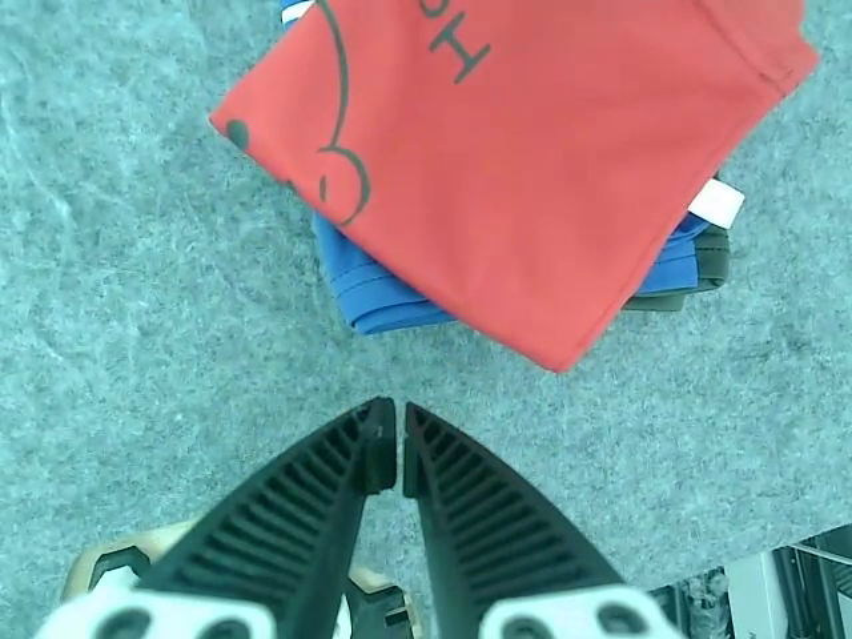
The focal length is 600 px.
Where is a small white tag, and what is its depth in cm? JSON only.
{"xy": [716, 205], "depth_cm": 21.2}
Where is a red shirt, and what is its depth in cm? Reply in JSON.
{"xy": [513, 152], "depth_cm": 20.5}
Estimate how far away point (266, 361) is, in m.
0.243
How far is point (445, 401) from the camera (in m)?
0.260
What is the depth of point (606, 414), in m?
0.276
